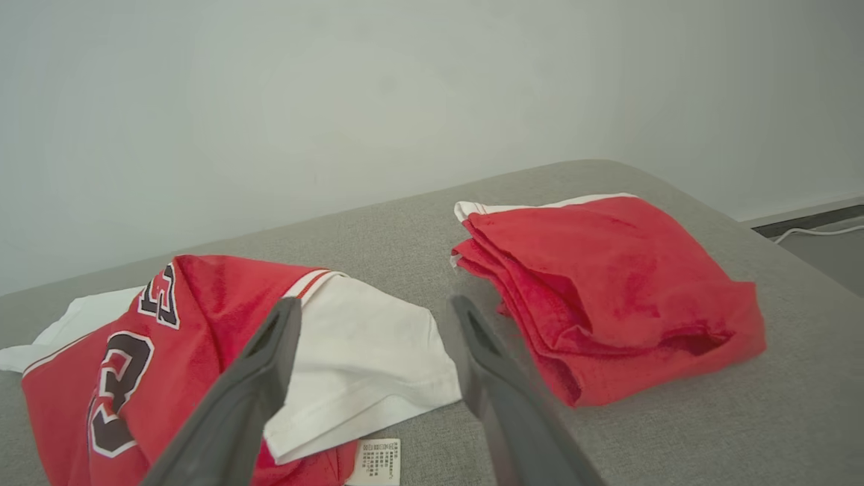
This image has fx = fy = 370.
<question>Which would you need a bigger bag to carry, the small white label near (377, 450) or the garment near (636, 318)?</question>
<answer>the garment</answer>
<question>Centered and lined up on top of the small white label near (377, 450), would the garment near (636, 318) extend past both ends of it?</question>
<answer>yes</answer>
